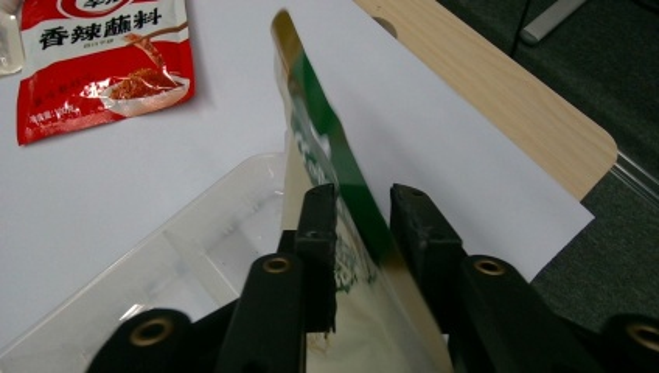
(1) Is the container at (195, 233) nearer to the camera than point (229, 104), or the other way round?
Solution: the container at (195, 233)
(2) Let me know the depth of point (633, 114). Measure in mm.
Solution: 1097 millimeters
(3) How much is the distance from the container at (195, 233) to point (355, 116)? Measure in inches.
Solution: 6.4 inches
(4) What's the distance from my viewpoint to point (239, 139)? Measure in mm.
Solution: 288 millimeters
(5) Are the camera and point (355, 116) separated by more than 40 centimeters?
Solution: nope
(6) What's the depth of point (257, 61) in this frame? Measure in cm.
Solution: 31.6 centimeters
